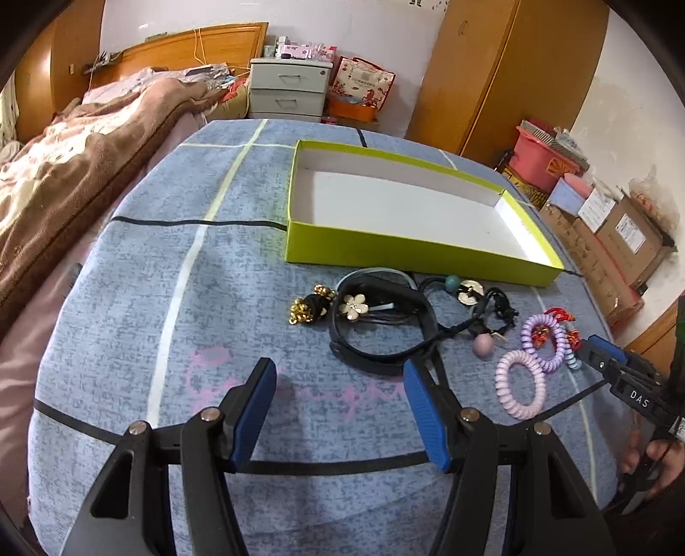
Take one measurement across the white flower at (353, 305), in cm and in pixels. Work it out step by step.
Physical span ≈ 1.5 cm
Edge pixels: (343, 313), (364, 298)
Apparent span = √((364 - 343)² + (313 - 298)²) = 26 px
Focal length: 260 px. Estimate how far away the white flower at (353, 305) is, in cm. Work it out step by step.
Distance from the camera = focal length × physical span / apparent span = 260 × 1.5 / 26 = 15.0 cm
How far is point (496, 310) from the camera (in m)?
0.188
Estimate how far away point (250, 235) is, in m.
0.180
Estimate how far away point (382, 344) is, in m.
0.149
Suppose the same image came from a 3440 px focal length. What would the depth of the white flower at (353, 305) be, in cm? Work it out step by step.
Distance from the camera = focal length × physical span / apparent span = 3440 × 1.5 / 26 = 198.5 cm
